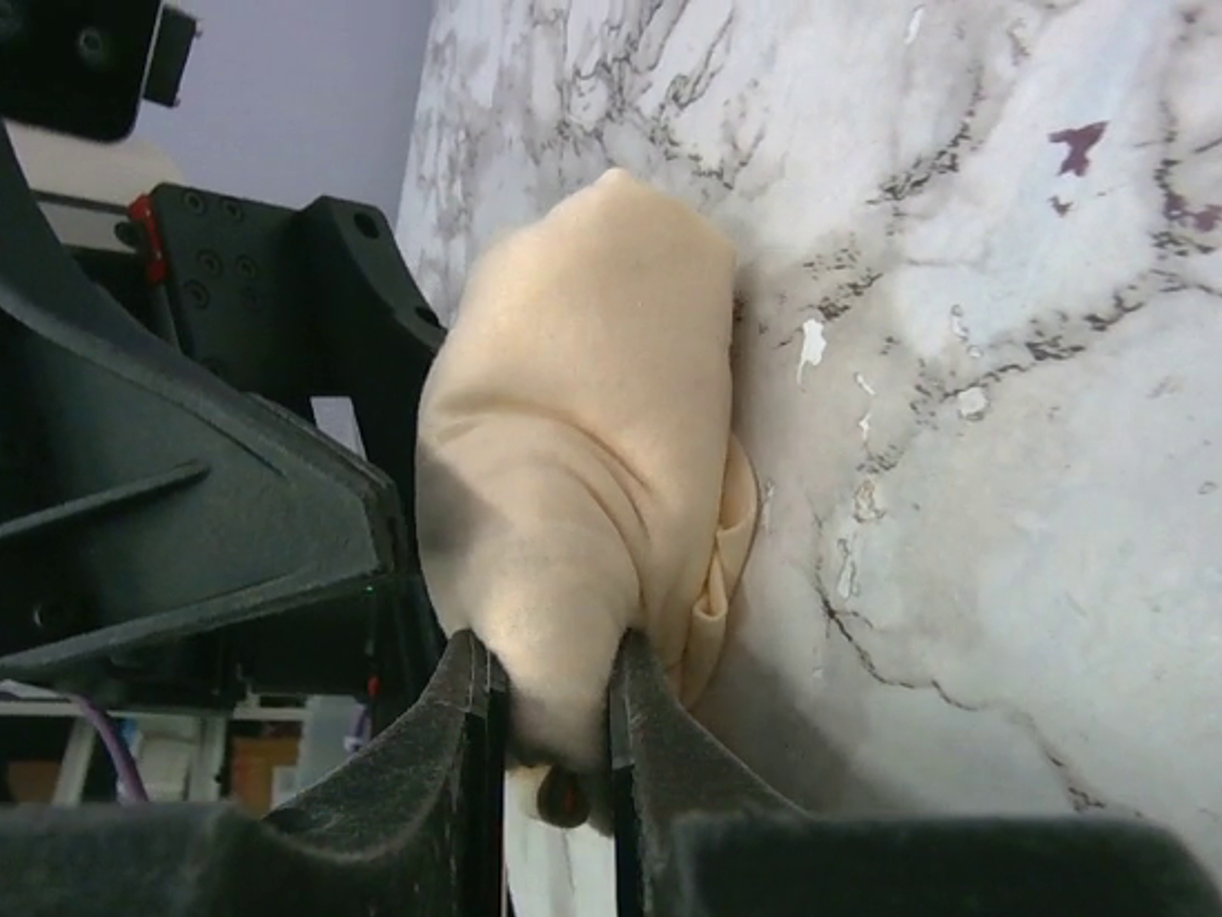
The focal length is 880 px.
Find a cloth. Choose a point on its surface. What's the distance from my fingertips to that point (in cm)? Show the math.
Where the fingertips would meet: pixel (571, 655), depth ≈ 14.9 cm
Cloth: pixel (586, 488), depth ≈ 13.0 cm
Forward = object depth − fingertip depth = 13.0 − 14.9 = -1.9 cm
Right of the fingertips ≈ 0.3 cm
Down from the fingertips ≈ -2.7 cm
Distance = √(forward² + right² + down²) = √((-1.9)² + 0.3² + (-2.7)²) = 3.3 cm
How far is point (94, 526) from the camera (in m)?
0.144
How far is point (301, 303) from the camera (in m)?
0.215
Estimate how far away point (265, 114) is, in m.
0.551
